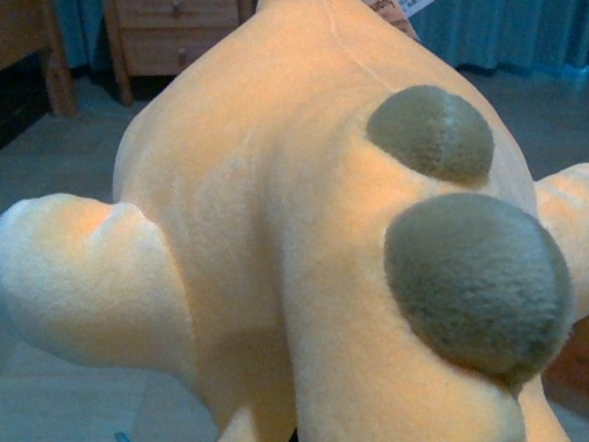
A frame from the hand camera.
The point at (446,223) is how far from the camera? 2.5 in.
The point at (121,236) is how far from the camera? 5.1 in.
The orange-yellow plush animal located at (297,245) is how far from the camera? 2.9 in.
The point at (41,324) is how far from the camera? 5.4 in.
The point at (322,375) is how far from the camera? 2.5 in.
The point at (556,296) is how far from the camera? 2.4 in.
